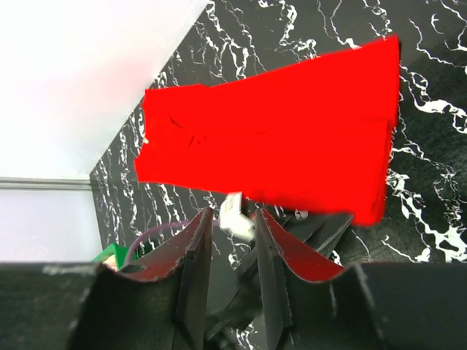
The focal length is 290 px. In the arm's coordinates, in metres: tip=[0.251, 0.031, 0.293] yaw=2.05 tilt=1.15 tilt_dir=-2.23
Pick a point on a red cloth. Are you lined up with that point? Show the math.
Red cloth: pixel (294, 136)
Where the gripper would land if it went straight down: (390, 210)
Error right in the picture ≈ -0.127 m
Error up in the picture ≈ 0.116 m
Picture right, in the arm's axes = (cos(yaw), sin(yaw)) = (cos(2.05), sin(2.05)) = (-0.461, 0.887)
Picture up, in the arm's axes = (-sin(yaw), cos(yaw)) = (-0.887, -0.461)
Move = error right × picture right + error up × picture up = -0.127 × (-0.461, 0.887) + 0.116 × (-0.887, -0.461) = (-0.044, -0.166) m
Goal = tip + move = (0.251, 0.031) + (-0.044, -0.166) = (0.207, -0.135) m
Length of the move = √((-0.044)² + (-0.166)²) = 0.172 m
Lined up (within 0.02 m)? 0.172 ≥ 0.02, so no
